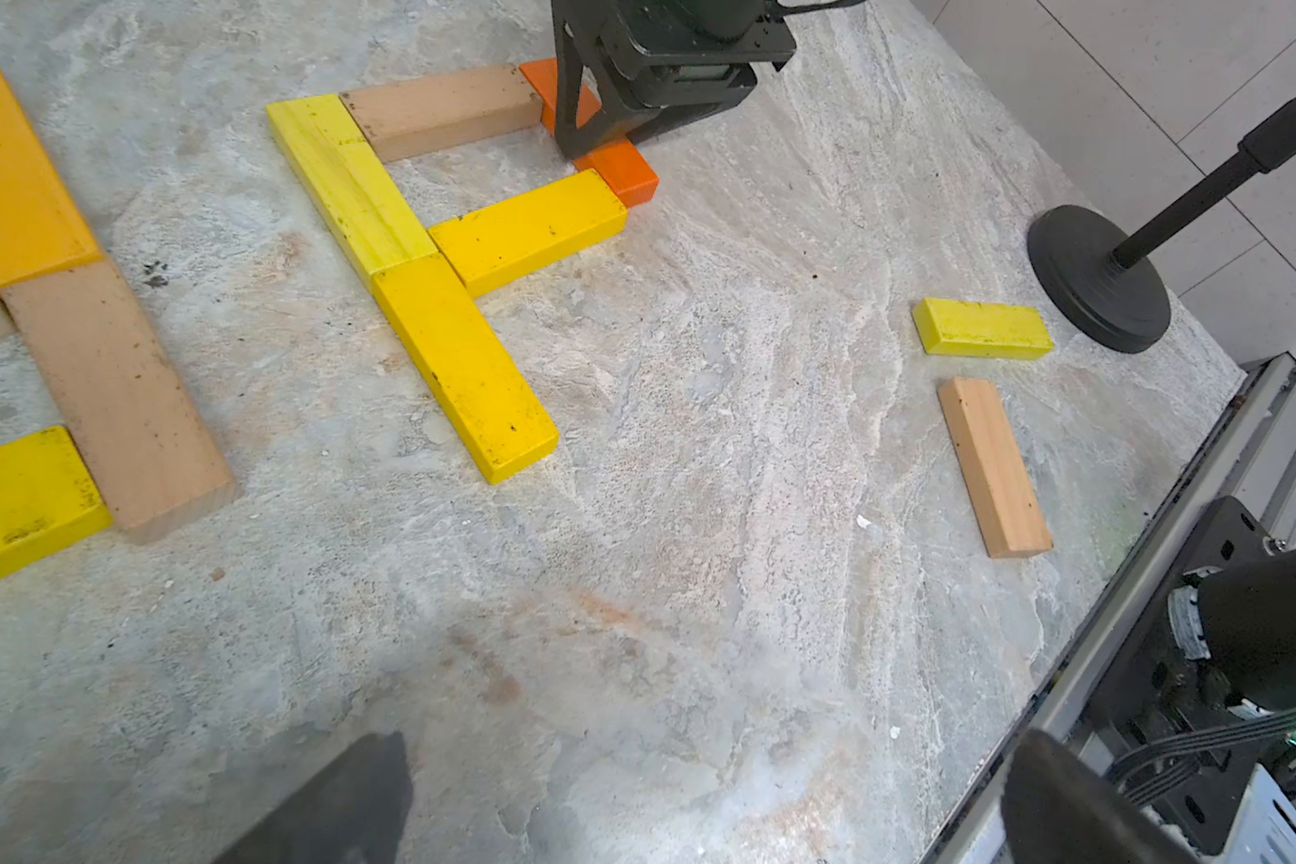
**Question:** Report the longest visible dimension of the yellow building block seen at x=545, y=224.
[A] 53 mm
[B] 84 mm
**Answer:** [B]

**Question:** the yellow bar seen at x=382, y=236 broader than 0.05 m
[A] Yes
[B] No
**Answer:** [B]

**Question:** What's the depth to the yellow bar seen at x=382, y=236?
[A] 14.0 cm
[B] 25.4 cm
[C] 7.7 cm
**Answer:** [B]

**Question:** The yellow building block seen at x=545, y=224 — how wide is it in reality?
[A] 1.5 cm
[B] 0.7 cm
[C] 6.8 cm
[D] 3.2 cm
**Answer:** [D]

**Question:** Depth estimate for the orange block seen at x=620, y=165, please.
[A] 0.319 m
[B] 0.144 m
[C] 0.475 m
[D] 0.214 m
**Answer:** [A]

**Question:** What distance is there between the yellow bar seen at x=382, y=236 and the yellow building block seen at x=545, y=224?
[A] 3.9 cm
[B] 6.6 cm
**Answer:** [B]

